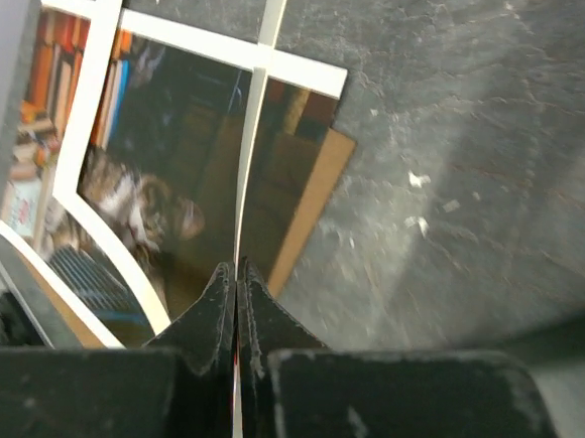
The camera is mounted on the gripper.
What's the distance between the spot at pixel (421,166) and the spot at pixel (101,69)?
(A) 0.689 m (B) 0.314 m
B

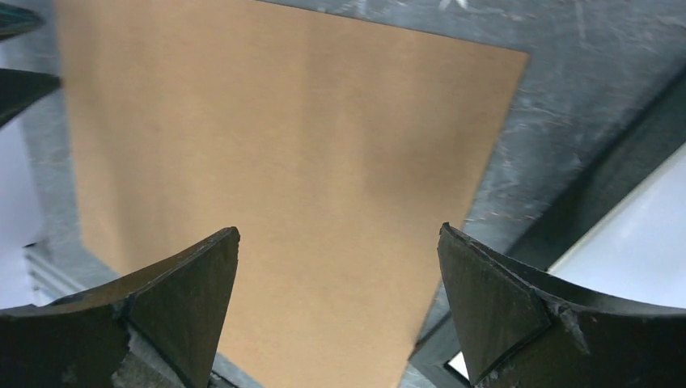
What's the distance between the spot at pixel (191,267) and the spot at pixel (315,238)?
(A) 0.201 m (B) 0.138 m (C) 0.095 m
B

